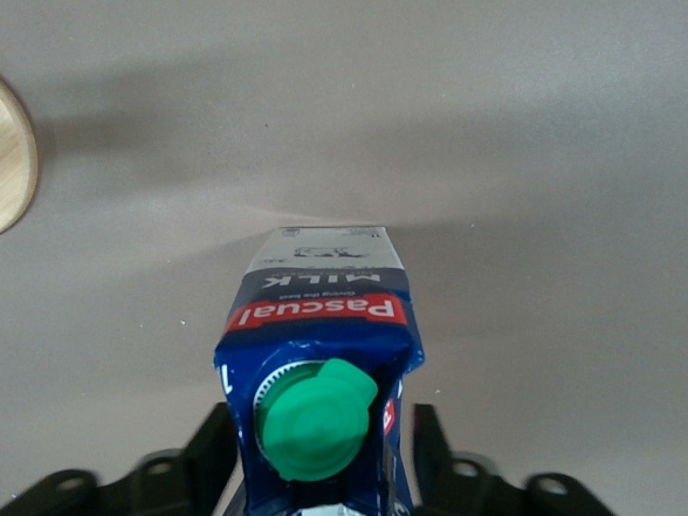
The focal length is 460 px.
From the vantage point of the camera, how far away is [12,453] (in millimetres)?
348

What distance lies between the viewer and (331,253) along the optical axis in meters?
0.23

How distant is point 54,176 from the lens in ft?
0.98

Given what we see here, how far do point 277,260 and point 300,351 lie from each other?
0.303ft

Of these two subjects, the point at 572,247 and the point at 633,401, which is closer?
the point at 572,247

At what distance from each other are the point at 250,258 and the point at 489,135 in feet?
0.59

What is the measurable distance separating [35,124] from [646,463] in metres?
0.52

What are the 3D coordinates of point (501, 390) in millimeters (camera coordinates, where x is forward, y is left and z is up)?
(345, -122, -102)

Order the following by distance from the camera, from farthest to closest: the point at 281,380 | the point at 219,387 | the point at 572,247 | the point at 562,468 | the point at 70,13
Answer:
the point at 562,468 > the point at 219,387 > the point at 572,247 > the point at 70,13 > the point at 281,380

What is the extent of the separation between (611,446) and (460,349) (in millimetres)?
160

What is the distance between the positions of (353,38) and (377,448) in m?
0.24

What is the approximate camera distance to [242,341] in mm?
133

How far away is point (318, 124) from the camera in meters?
0.29

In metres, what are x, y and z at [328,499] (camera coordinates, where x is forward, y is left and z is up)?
(0.131, 0.005, -0.071)

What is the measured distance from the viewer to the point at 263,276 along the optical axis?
0.616 feet

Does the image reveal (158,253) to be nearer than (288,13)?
No

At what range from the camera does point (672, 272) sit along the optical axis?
0.32m

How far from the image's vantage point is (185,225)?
30.8cm

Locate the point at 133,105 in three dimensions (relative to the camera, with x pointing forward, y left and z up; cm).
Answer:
(28.8, 13.2, 9.5)

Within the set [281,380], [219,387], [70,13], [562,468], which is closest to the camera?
[281,380]

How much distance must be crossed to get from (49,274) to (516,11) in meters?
0.35

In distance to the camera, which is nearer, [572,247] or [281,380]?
[281,380]

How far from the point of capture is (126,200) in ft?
0.99
